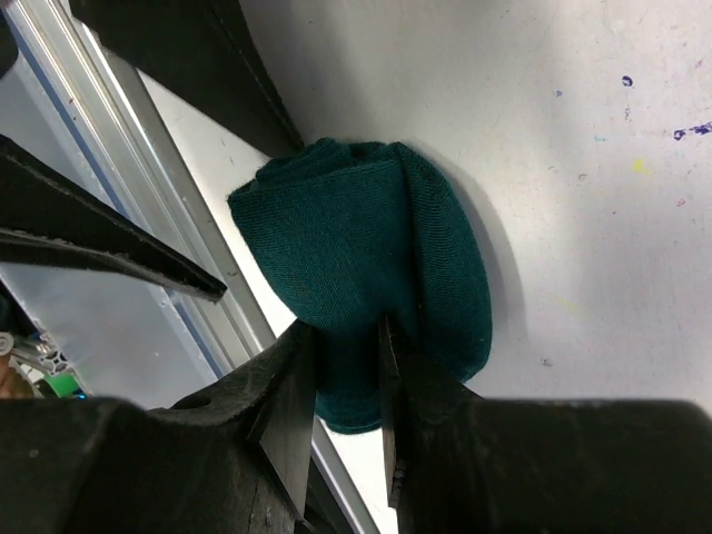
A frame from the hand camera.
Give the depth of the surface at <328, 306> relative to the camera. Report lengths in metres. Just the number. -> 0.121
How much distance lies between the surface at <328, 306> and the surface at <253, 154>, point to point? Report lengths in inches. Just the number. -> 3.0
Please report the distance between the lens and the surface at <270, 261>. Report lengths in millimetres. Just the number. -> 119
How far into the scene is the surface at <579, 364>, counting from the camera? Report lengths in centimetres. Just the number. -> 12.8
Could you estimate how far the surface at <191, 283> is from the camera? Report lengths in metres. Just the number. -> 0.116
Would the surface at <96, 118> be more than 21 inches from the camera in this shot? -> No.
